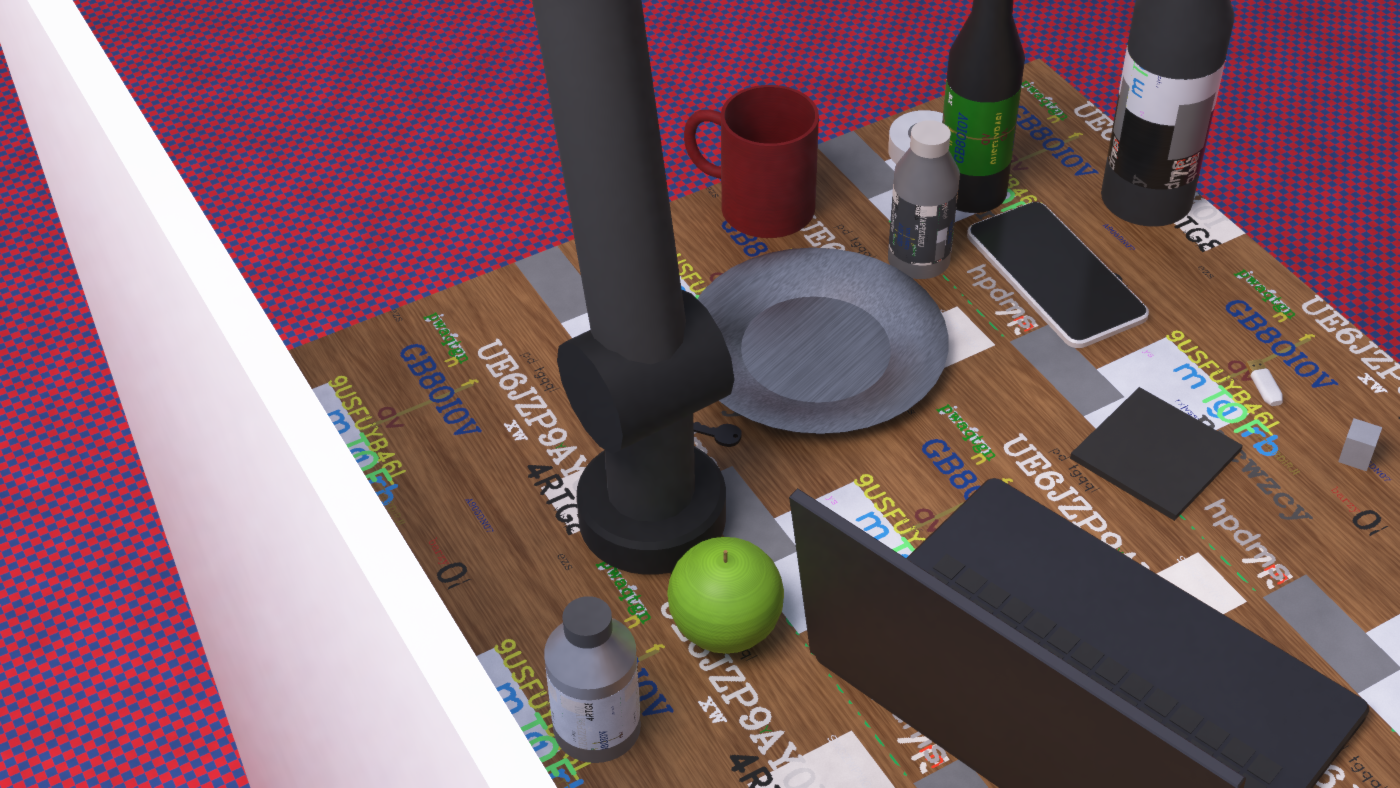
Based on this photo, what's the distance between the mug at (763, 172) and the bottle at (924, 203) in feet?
0.4 feet

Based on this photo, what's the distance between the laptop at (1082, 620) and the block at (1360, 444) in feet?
0.9 feet

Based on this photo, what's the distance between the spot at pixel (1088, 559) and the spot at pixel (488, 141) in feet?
6.2 feet

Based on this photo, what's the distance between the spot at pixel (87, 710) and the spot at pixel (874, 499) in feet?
4.3 feet

